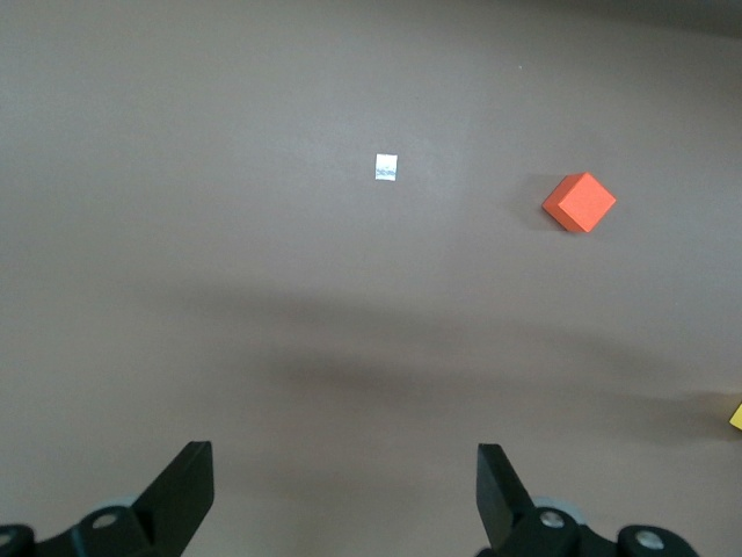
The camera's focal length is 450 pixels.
Q1. How far does the hand need to go straight ahead to be even with the orange-red cube at column 581, row 202? Reply in plain English.
A1. Counting only the direction the gripper points, the orange-red cube at column 581, row 202 is ahead of the jaw tips by 35 cm.

Q2. How far does the hand need to go straight ahead to be even with the small white scrap at column 385, row 161? Reply in plain English.
A2. Counting only the direction the gripper points, the small white scrap at column 385, row 161 is ahead of the jaw tips by 39 cm.

Q3. Quick one: lateral offset from the jaws to the small white scrap at column 385, row 161? Reply in plain English.
A3. With respect to the gripper tips, the lateral displacement of the small white scrap at column 385, row 161 is 2 cm to the right.

